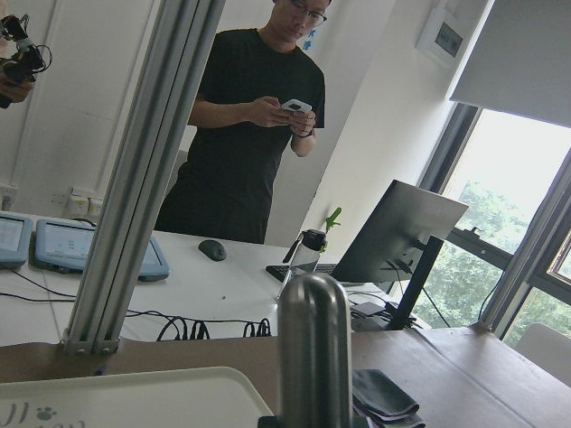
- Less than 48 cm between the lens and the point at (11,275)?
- nope
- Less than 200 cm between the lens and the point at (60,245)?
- yep
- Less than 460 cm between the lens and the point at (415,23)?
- yep
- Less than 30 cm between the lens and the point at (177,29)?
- nope
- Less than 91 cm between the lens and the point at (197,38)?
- yep
